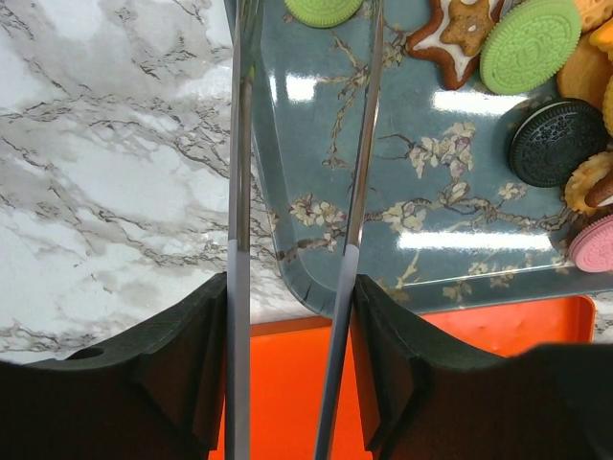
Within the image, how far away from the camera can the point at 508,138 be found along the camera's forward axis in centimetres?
20.7

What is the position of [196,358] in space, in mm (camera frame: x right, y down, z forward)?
(-28, 31, 94)

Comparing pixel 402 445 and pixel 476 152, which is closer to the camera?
pixel 402 445

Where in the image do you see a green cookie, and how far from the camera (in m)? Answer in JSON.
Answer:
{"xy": [529, 45], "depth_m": 0.171}

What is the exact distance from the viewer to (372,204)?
224mm

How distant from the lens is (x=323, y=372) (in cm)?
27.4

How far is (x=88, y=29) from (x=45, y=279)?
16.4 cm

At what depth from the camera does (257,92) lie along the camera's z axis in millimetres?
202

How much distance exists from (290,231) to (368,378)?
0.446 ft

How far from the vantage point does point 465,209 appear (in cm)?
22.2

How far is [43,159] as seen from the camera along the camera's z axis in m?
0.227

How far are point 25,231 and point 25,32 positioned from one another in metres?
0.120

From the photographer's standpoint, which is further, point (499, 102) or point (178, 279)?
point (178, 279)

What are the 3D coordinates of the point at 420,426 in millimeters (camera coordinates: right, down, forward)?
(18, 31, 60)

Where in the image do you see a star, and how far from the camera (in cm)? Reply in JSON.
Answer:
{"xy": [460, 29], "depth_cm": 17.6}

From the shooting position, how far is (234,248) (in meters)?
0.127

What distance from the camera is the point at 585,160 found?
191 millimetres

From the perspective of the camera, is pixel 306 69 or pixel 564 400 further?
pixel 306 69

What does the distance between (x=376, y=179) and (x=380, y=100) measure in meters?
0.044
